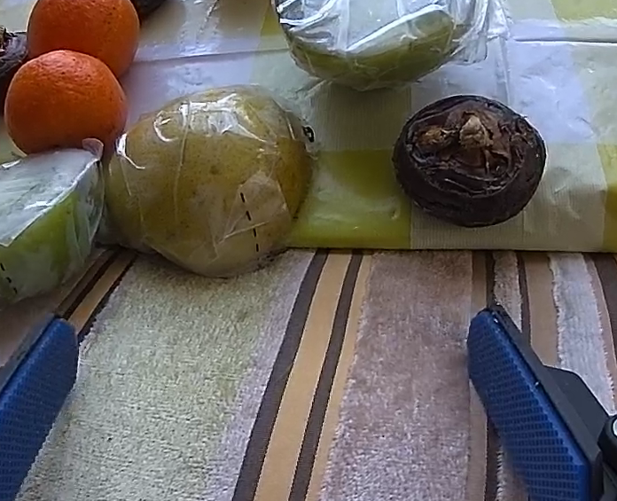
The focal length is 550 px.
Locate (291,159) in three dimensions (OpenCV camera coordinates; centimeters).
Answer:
(-0.5, -2.5, 14.7)

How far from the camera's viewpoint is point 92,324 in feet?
0.425

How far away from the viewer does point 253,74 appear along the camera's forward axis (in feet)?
0.603

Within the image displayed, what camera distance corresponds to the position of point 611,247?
13.9cm

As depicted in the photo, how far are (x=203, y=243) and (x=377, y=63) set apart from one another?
6.4cm

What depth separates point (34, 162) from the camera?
0.490 ft

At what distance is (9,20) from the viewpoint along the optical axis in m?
0.245

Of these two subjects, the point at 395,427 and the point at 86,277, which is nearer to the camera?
the point at 395,427

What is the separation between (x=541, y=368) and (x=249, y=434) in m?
0.057

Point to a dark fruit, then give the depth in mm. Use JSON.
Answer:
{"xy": [471, 159], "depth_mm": 128}

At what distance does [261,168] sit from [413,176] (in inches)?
1.53

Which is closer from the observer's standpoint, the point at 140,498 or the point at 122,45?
the point at 140,498

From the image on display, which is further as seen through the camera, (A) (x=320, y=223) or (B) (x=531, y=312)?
(A) (x=320, y=223)

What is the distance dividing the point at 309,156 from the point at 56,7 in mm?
106

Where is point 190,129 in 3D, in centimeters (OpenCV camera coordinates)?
(-3.1, -3.2, 13.8)

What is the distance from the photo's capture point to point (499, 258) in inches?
5.61

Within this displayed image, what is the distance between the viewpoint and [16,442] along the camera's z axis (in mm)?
83

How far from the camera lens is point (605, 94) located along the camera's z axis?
0.152 m
